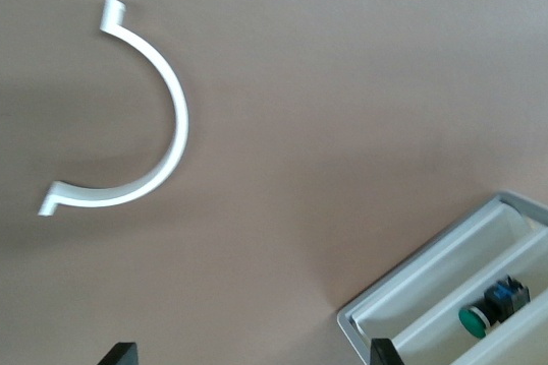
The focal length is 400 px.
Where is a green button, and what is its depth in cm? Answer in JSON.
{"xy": [489, 307], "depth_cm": 45.2}
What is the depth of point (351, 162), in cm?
44.1
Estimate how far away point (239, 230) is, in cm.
43.6
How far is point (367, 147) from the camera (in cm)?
43.9
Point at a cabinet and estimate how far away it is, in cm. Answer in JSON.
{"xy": [507, 353], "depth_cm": 38.4}
